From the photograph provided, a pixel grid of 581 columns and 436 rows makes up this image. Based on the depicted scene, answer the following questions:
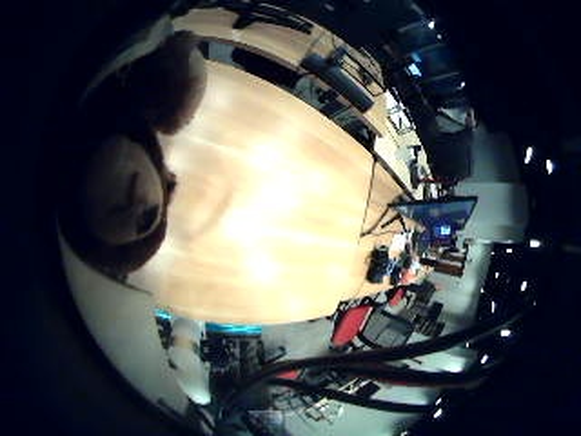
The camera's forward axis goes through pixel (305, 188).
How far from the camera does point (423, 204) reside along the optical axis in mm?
430

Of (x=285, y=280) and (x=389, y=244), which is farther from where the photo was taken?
(x=389, y=244)

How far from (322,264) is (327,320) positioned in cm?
153.5

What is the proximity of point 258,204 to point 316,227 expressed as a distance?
0.639ft

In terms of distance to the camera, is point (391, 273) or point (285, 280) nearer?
point (285, 280)

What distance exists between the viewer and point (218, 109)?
0.906 ft

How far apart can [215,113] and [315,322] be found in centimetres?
194.0

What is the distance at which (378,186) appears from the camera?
2.200 ft

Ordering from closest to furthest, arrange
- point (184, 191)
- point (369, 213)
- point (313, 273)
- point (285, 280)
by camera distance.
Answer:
point (184, 191) < point (285, 280) < point (313, 273) < point (369, 213)

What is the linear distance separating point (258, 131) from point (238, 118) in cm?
6.5

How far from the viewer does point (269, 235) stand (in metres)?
0.349

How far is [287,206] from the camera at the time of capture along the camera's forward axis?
376 mm

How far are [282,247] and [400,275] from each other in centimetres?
93.7

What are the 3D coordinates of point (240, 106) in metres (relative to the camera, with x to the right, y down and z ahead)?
(-0.176, -0.254, 0.304)

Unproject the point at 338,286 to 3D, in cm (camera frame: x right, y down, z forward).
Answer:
(13.5, 34.5, 47.5)

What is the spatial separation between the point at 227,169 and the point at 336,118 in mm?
1084

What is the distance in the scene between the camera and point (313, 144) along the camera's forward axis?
418 millimetres

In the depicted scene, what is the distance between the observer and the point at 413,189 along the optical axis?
97.0 cm

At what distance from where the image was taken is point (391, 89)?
0.835 metres

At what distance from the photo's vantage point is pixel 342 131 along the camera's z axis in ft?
1.595

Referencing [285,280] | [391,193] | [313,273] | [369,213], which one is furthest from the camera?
[391,193]

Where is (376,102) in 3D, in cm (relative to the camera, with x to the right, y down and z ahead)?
(35.7, -47.7, 53.2)

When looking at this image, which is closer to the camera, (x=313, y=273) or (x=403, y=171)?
(x=313, y=273)
